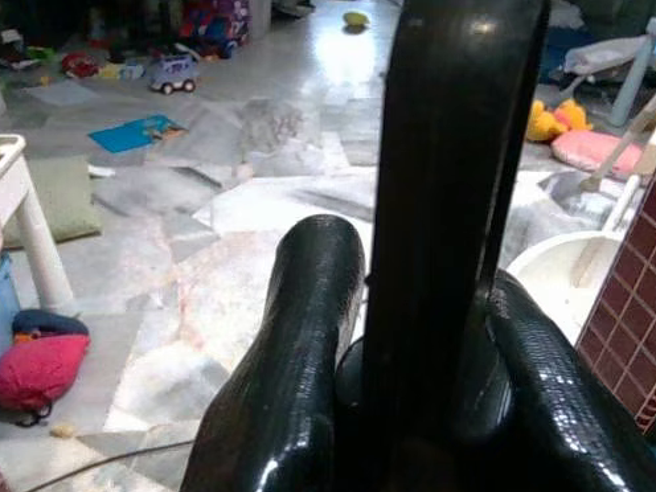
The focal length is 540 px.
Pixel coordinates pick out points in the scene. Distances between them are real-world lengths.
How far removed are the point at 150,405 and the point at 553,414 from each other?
105.4 cm

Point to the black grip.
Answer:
(445, 214)

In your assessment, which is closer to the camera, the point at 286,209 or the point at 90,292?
the point at 90,292

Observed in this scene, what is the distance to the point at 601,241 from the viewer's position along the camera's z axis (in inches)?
48.70

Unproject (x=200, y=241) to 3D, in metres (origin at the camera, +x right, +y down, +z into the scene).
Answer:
(-0.331, -0.011, 1.424)

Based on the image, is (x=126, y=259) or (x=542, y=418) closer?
(x=542, y=418)

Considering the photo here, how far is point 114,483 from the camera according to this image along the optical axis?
89.2 centimetres

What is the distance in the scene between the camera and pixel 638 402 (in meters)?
0.692

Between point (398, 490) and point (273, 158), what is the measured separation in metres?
1.794

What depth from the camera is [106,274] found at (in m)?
1.309

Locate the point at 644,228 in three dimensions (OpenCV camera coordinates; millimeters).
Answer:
(413, -24, 676)

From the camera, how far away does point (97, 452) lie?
935 millimetres

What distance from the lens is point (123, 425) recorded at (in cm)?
97.8

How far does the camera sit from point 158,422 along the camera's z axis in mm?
983

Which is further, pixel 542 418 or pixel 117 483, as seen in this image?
pixel 117 483

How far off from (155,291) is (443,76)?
4.192 feet

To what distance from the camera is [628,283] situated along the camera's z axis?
707 mm

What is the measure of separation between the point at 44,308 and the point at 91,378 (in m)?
0.198
